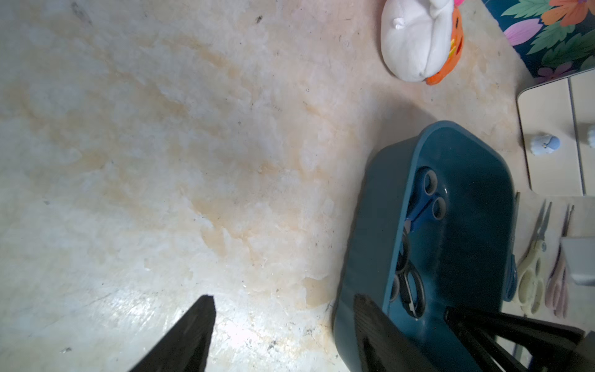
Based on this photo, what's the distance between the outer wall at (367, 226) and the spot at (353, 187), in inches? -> 1.7
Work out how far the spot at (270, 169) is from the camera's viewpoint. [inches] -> 7.5
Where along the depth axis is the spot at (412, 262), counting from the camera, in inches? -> 9.9
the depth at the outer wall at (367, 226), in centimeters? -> 20.0
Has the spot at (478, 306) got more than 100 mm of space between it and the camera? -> yes
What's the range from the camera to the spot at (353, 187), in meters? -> 0.224
